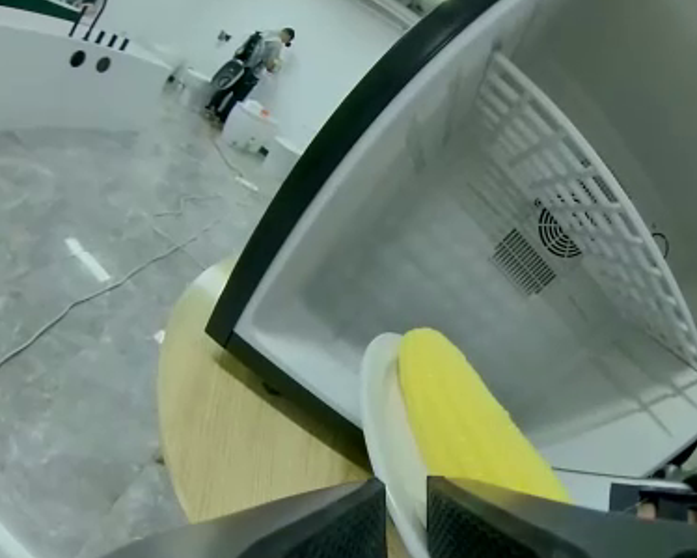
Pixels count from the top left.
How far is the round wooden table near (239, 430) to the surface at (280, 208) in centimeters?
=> 15.9 cm
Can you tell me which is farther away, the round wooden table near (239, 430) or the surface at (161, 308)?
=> the surface at (161, 308)
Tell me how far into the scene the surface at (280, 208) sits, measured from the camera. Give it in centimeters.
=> 17.1 cm
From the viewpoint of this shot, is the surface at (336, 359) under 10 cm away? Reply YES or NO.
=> NO
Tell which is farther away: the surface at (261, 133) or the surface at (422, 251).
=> the surface at (261, 133)
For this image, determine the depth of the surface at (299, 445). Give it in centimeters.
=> 20.8 cm
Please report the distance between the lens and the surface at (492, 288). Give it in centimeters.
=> 34.5 cm
